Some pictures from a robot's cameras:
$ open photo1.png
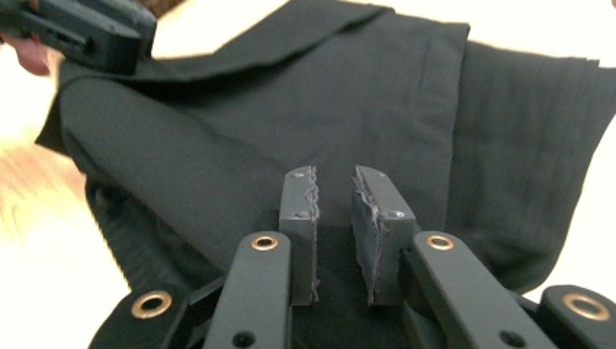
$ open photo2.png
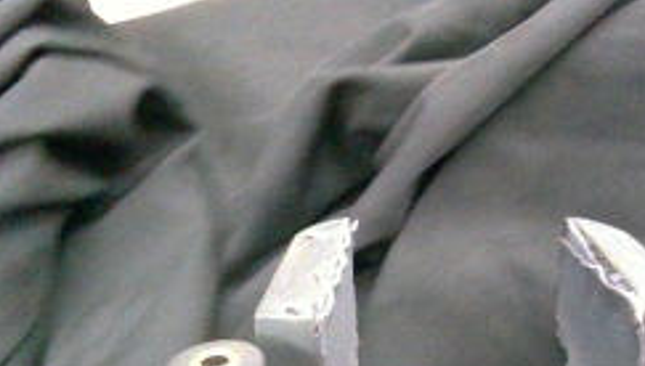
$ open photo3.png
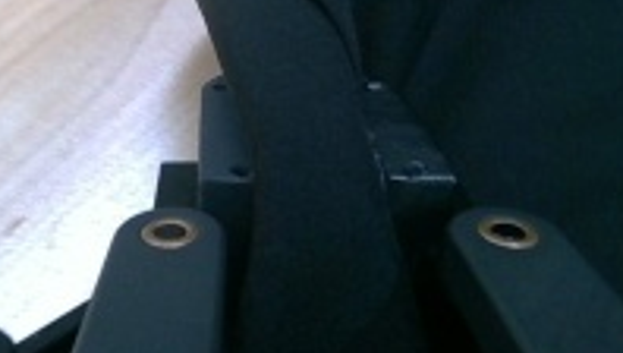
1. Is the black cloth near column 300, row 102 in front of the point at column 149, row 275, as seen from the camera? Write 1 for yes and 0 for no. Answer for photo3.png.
0
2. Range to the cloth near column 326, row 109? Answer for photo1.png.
19.6 cm
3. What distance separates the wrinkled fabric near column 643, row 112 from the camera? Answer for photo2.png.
15.7 cm
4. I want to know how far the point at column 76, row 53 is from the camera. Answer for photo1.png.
14.5 cm
